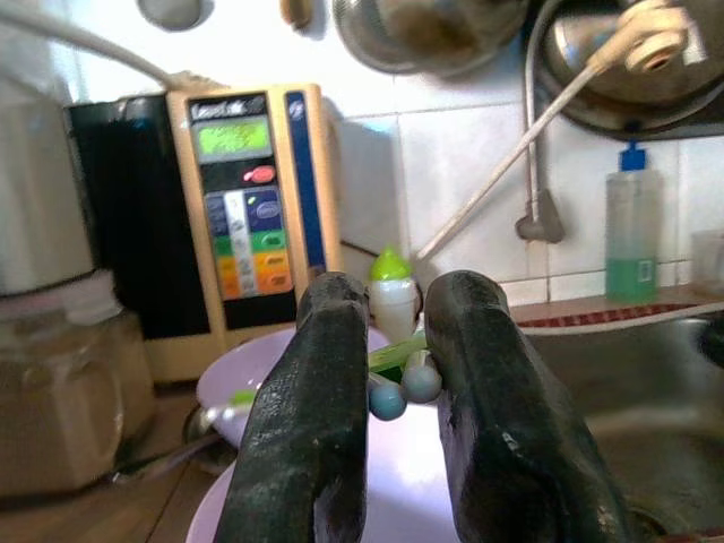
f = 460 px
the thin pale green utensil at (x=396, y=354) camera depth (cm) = 10
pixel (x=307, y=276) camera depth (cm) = 43
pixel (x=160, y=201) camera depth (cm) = 41
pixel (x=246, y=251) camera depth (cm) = 42
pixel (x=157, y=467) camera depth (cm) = 27
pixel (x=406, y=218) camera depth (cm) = 60
